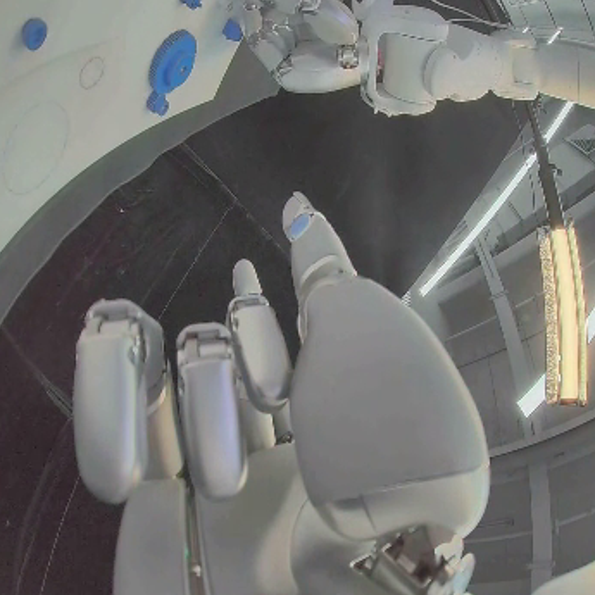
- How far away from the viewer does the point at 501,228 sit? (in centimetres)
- 224.5 cm
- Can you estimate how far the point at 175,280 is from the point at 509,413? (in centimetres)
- 307.3 cm
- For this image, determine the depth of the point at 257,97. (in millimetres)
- 554 mm
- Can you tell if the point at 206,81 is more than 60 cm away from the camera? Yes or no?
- no
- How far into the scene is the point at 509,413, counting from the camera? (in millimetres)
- 1737 mm
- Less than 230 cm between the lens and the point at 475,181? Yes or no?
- yes
